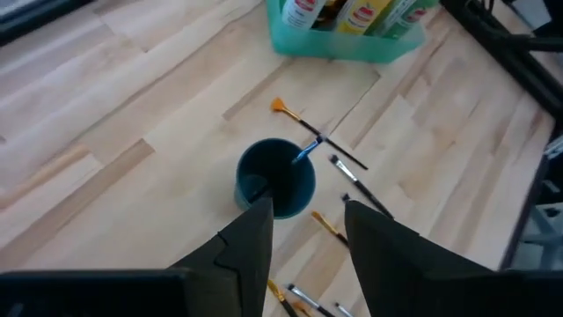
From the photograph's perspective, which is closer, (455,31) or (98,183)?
(98,183)

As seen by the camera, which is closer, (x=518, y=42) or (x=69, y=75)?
(x=69, y=75)

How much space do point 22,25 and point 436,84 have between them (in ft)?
2.11

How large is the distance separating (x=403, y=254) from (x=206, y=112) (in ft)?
1.17

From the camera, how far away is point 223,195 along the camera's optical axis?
363 mm

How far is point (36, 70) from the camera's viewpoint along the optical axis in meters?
0.33

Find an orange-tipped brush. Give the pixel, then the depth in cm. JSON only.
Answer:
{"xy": [304, 124], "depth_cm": 42.8}

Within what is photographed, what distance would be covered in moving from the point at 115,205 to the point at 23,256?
0.301ft

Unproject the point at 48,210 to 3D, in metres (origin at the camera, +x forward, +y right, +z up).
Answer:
(0.299, -0.250, -0.053)

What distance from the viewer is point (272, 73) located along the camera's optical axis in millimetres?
436

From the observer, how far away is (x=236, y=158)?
0.38 metres

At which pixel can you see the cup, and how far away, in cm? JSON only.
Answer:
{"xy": [274, 179], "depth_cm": 36.9}

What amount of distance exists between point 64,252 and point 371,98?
1.546 feet

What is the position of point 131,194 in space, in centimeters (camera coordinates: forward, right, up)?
(32.9, -17.7, -3.9)

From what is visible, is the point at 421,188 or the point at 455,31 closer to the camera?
the point at 421,188

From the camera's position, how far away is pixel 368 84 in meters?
0.49

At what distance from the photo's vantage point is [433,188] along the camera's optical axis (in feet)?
1.57

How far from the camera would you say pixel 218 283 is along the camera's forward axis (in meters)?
0.05

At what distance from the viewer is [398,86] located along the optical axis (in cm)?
51.6
